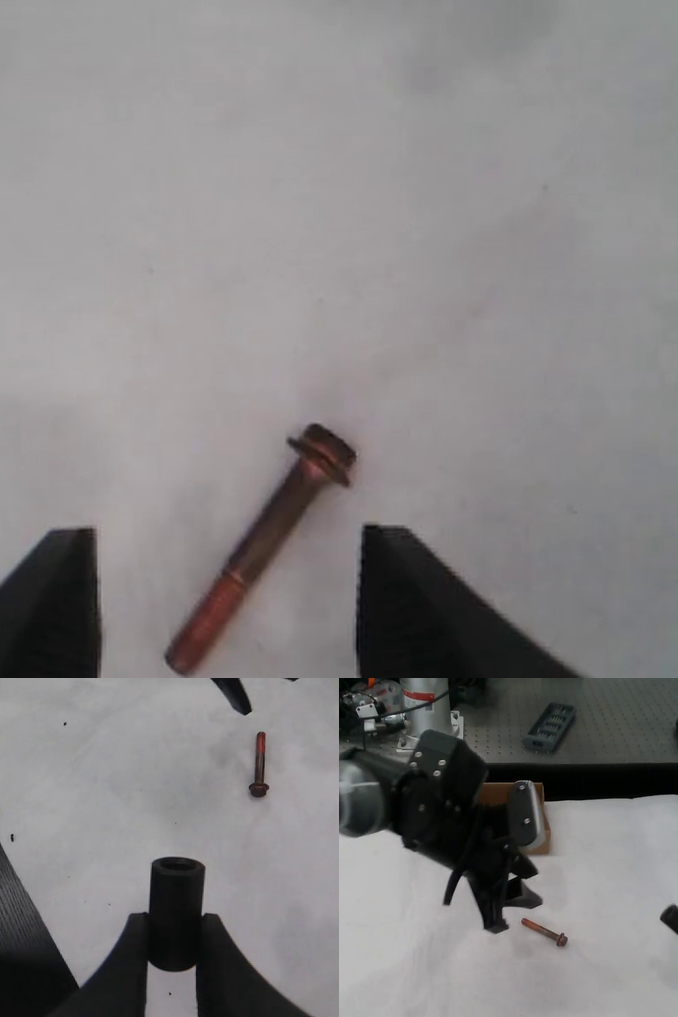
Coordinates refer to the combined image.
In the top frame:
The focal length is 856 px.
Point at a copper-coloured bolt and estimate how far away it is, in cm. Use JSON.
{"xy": [253, 553], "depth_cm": 20.5}
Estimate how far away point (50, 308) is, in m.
0.252
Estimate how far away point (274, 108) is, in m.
0.258
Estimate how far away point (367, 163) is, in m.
0.247
